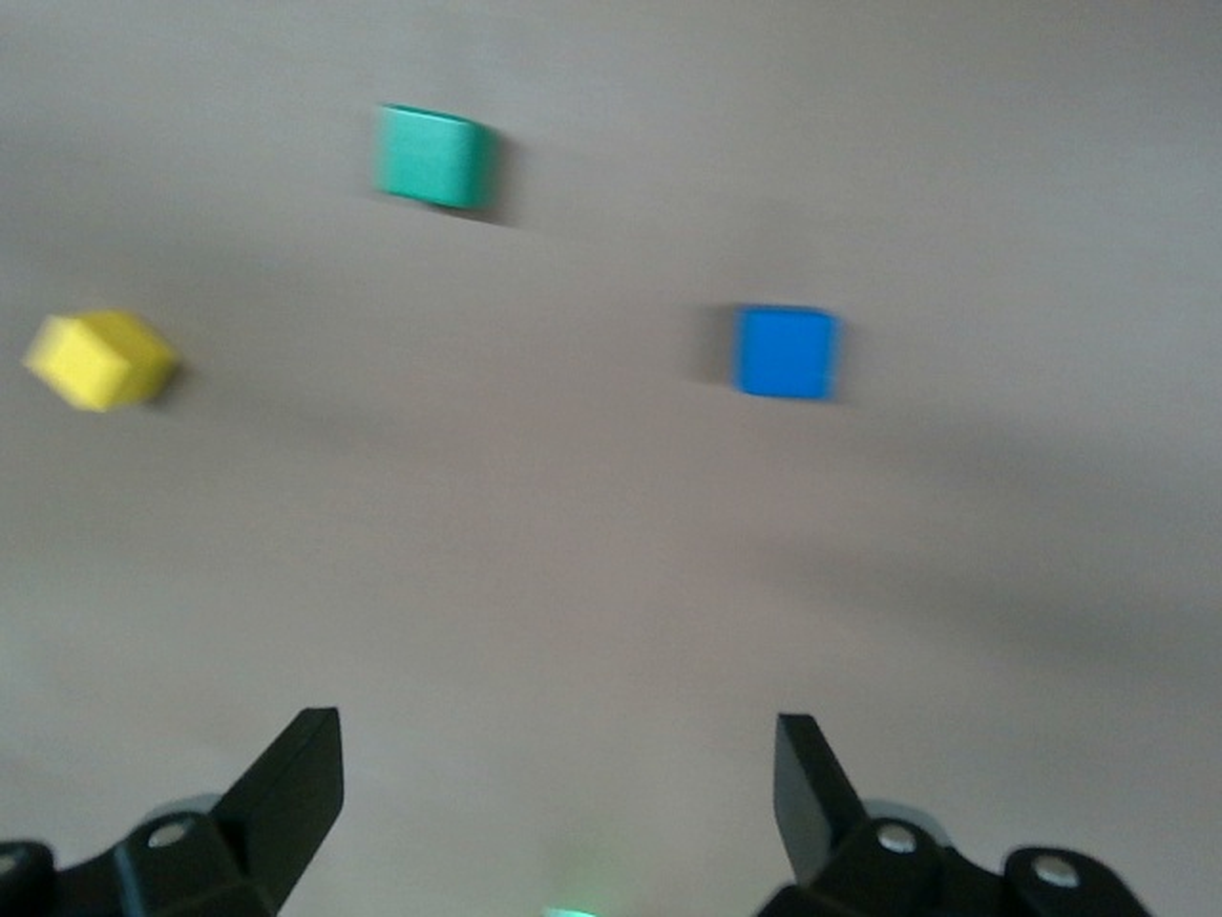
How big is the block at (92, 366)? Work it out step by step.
Actual span ≈ 7.4 cm
Edge pixels: (65, 397), (136, 317)
Span in pixels = √((136 - 65)² + (397 - 317)²) = 107 px
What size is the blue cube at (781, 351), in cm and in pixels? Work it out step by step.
Actual span ≈ 5.4 cm
Edge pixels: (740, 349), (835, 355)
Span in pixels = √((835 - 740)² + (355 - 349)²) = 95 px
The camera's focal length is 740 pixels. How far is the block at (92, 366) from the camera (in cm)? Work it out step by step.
Depth = focal length · actual span / span in pixels = 740 · 7.4 / 107 = 51.2 cm
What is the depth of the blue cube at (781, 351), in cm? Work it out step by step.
Depth = focal length · actual span / span in pixels = 740 · 5.4 / 95 = 42.1 cm
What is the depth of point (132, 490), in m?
0.588
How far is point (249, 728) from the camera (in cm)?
64.5
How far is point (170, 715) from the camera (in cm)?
65.6
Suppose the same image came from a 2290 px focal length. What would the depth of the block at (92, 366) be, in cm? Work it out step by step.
Depth = focal length · actual span / span in pixels = 2290 · 7.4 / 107 = 158.4 cm
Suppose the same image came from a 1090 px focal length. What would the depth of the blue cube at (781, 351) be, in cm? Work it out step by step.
Depth = focal length · actual span / span in pixels = 1090 · 5.4 / 95 = 62.0 cm
